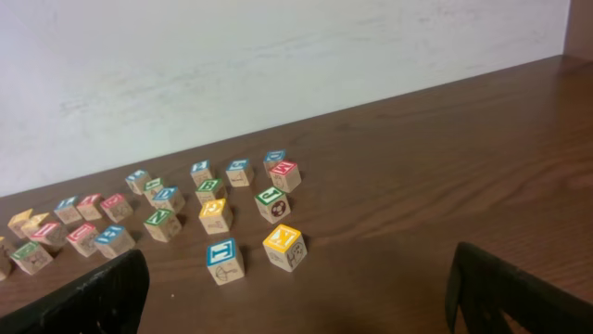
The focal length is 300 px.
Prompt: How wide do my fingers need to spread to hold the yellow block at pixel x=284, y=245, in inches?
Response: 1.6

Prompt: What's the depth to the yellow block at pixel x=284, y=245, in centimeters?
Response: 29.3

